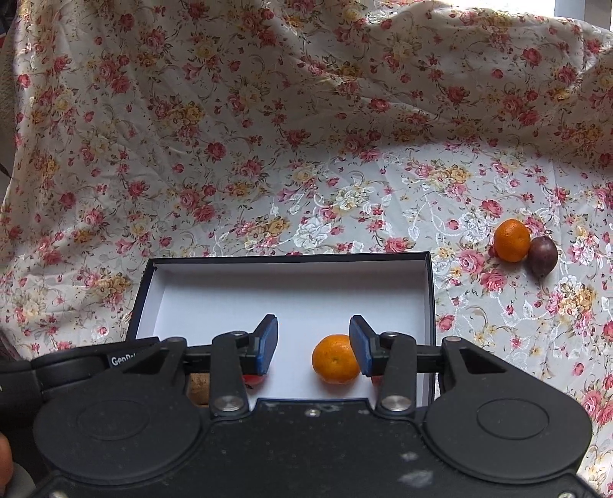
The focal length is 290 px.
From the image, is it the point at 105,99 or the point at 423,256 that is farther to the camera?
the point at 105,99

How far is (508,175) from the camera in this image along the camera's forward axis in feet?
0.921

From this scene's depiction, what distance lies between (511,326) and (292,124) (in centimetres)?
34.5

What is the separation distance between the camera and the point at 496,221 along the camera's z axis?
0.850ft

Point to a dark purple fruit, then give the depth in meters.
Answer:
[542, 256], 0.203 meters

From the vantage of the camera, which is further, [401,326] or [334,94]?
[334,94]

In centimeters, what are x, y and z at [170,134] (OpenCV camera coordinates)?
(-18.7, -15.1, 31.4)

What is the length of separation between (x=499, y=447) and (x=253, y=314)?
0.868 ft

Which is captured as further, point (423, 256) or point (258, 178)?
point (258, 178)

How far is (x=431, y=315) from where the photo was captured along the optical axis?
0.656 ft

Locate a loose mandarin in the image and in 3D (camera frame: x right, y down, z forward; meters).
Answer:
(512,241), at (0.181, -0.009, 0.217)

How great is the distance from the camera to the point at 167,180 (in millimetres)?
338

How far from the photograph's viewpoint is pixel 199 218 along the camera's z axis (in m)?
0.367

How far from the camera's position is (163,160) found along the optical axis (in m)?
0.326

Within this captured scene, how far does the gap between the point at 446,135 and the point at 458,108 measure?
0.140 feet

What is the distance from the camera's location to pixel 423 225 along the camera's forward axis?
284 mm

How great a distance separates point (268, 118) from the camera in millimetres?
341

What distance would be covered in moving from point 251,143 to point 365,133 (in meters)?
0.152

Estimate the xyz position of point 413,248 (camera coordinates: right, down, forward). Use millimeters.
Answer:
(99, -3, 274)
